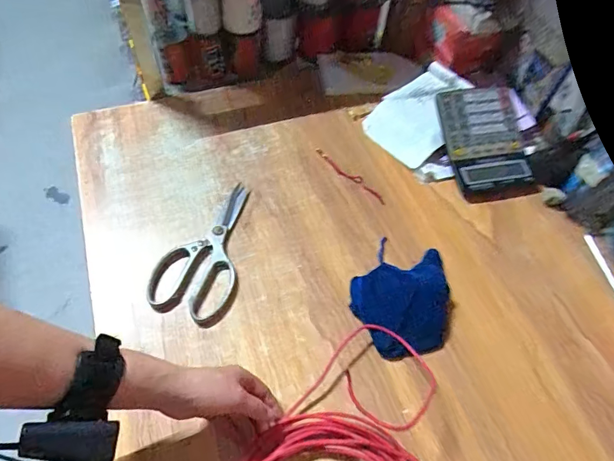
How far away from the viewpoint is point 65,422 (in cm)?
33.5

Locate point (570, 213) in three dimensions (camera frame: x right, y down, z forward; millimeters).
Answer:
(411, -27, 651)

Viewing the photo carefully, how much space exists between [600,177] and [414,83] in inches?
13.40

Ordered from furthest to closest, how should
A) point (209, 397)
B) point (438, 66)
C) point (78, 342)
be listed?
point (438, 66)
point (209, 397)
point (78, 342)

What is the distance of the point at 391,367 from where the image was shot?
0.514 m

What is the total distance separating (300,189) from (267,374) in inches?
11.48

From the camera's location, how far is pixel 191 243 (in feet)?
1.888

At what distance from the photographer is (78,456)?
339mm

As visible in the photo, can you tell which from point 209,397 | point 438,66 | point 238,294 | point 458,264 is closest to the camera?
point 209,397

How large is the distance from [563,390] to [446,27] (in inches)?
23.63

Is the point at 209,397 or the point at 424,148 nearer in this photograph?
the point at 209,397

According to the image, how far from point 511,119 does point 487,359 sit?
1.382ft

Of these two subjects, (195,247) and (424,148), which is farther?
(424,148)

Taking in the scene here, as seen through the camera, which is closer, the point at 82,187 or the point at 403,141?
the point at 82,187

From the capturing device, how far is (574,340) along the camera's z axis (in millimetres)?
551

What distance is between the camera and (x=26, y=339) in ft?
1.055

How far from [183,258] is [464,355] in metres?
0.391

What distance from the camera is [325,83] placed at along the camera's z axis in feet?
2.549

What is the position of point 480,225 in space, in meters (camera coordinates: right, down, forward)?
(0.269, -0.008, 0.645)

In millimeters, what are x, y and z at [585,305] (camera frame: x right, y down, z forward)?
(392, 106, 586)

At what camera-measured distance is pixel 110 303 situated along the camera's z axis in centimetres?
52.5

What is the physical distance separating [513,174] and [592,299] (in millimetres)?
219

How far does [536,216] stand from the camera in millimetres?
666
